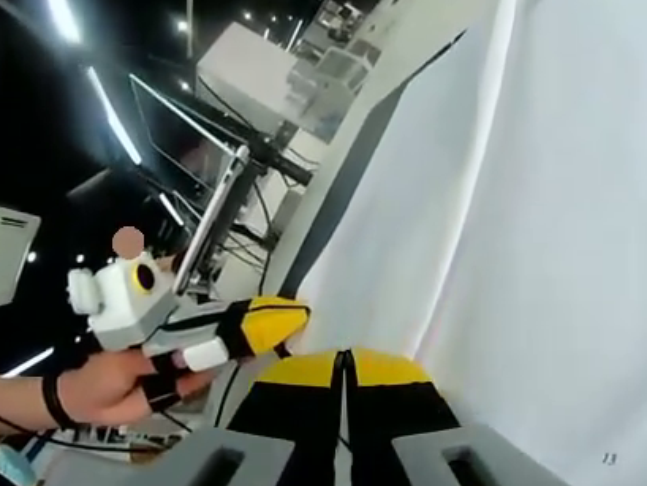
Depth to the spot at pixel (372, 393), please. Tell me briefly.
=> The range from the camera to the spot at pixel (372, 393) is 8.5 cm.
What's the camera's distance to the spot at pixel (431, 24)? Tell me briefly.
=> From the viewpoint of this photo, the spot at pixel (431, 24) is 40.6 cm away.
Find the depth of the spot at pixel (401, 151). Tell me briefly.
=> The distance from the camera to the spot at pixel (401, 151) is 25.6 cm.
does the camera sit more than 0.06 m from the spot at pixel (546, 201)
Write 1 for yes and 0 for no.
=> 1
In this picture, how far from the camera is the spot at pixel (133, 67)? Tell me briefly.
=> From where the picture was taken, the spot at pixel (133, 67) is about 44.8 cm away.
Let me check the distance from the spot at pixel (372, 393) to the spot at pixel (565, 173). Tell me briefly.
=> Between the spot at pixel (372, 393) and the spot at pixel (565, 173), the distance is 9.2 cm.
